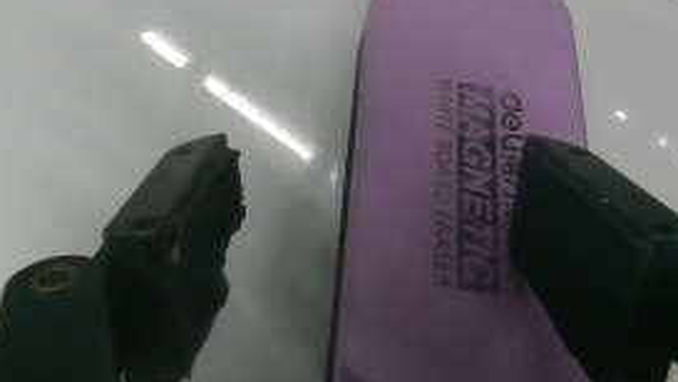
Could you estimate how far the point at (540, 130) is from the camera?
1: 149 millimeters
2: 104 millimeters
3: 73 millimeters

2

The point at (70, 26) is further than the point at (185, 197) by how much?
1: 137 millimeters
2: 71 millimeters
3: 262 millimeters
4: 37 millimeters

2

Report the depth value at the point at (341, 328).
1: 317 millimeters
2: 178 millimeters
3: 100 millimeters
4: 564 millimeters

3

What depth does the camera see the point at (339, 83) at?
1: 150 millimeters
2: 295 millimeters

1

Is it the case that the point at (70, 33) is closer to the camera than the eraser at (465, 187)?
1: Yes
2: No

2

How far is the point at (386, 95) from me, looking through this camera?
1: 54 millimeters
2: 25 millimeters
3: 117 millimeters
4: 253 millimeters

3

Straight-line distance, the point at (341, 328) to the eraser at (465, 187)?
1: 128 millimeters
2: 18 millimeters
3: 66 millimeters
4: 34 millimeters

4

